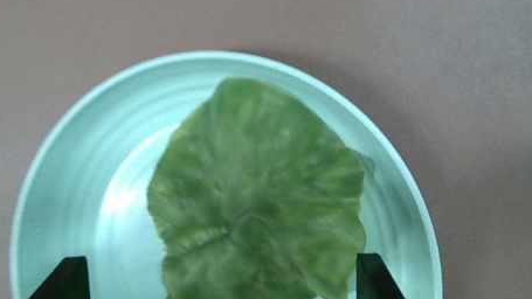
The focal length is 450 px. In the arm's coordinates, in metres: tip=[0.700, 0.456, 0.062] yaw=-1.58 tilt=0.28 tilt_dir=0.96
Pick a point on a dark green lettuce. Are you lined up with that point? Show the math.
Dark green lettuce: at (258, 218)
Going straight down, the gripper lands at: (247, 235)
Gap right in the image ≈ 0.005 m
Gap up in the image ≈ 0.007 m
Image right, in the arm's axes = (cos(yaw), sin(yaw)) = (cos(-1.58), sin(-1.58)) = (-0.009, -1.000)
Image up, in the arm's axes = (-sin(yaw), cos(yaw)) = (1.000, -0.009)
Move = gap right × image right + gap up × image up = 0.005 × (-0.009, -1.000) + 0.007 × (1.000, -0.009) = (0.007, -0.005) m
New position = tip + move = (0.700, 0.456) + (0.007, -0.005) = (0.707, 0.451) m
Distance to move = √(0.007² + (-0.005)²) = 0.009 m
Lined up (within 0.02 m)? 0.009 < 0.02, so yes
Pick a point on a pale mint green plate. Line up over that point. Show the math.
Pale mint green plate: at (76, 165)
Going straight down, the gripper lands at: (247, 235)
Gap right in the image ≈ -0.088 m
Gap up in the image ≈ 0.029 m
Image right, in the arm's axes = (cos(yaw), sin(yaw)) = (cos(-1.58), sin(-1.58)) = (-0.009, -1.000)
Image up, in the arm's axes = (-sin(yaw), cos(yaw)) = (1.000, -0.009)
Move = gap right × image right + gap up × image up = -0.088 × (-0.009, -1.000) + 0.029 × (1.000, -0.009) = (0.030, 0.088) m
New position = tip + move = (0.700, 0.456) + (0.030, 0.088) = (0.730, 0.544) m
Distance to move = √(0.030² + 0.088²) = 0.093 m
Lined up before moving (within 0.02 m)? 0.093 ≥ 0.02, so no
